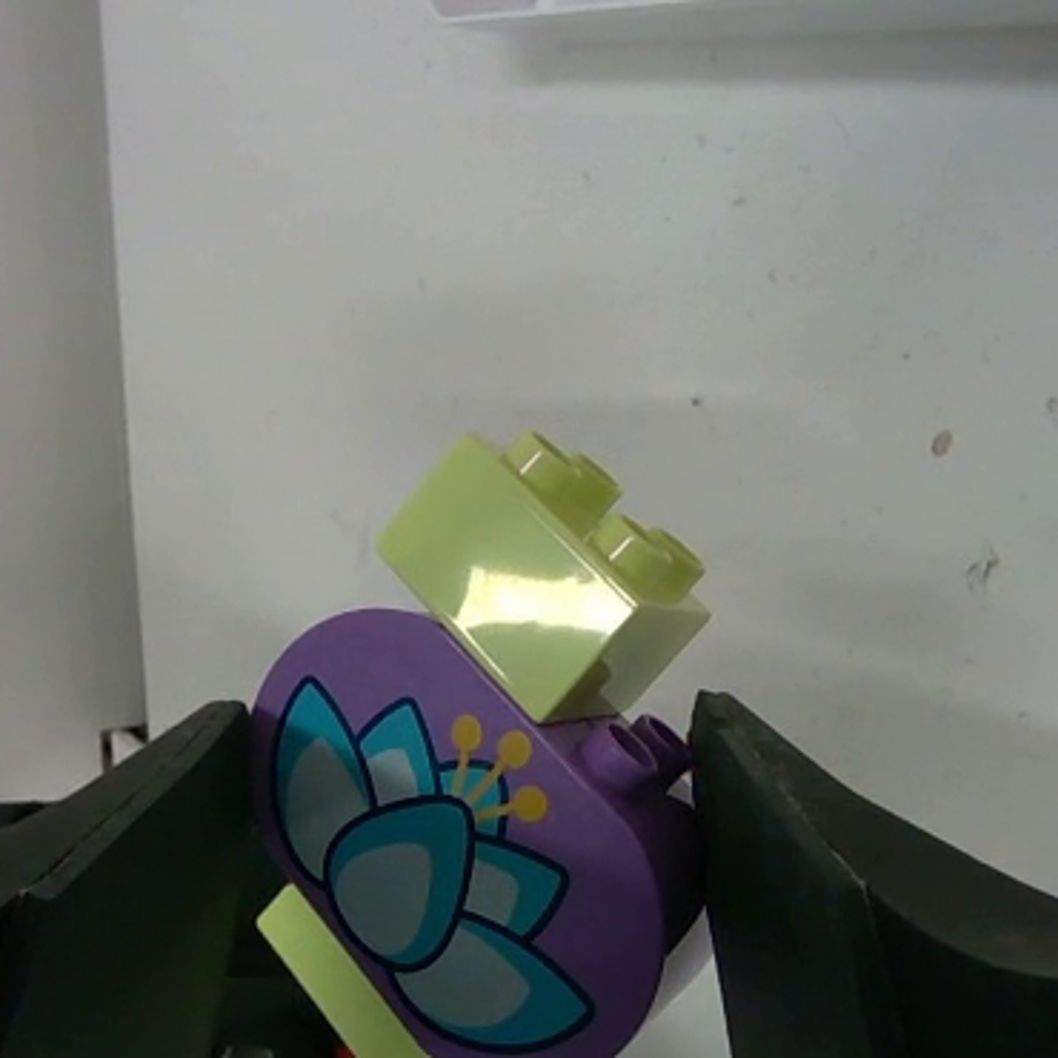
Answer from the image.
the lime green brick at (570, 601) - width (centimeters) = 3.7
